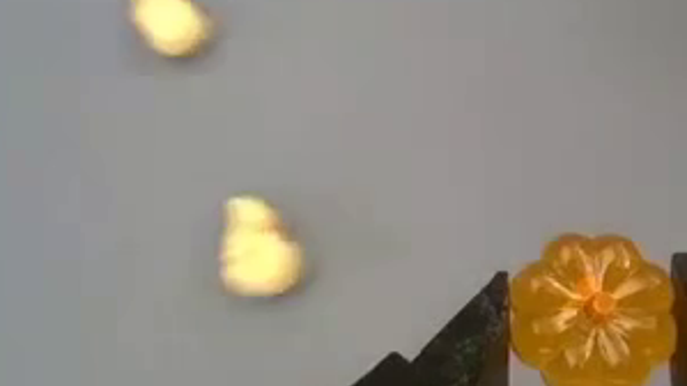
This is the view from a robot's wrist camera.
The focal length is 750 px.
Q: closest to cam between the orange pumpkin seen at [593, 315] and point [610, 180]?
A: orange pumpkin seen at [593, 315]
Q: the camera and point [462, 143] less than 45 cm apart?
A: Yes.
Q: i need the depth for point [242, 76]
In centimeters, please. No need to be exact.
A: 21
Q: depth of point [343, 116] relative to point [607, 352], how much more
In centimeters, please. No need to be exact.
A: 10
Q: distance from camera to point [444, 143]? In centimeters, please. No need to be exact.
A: 19
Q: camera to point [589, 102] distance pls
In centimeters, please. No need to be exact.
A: 19
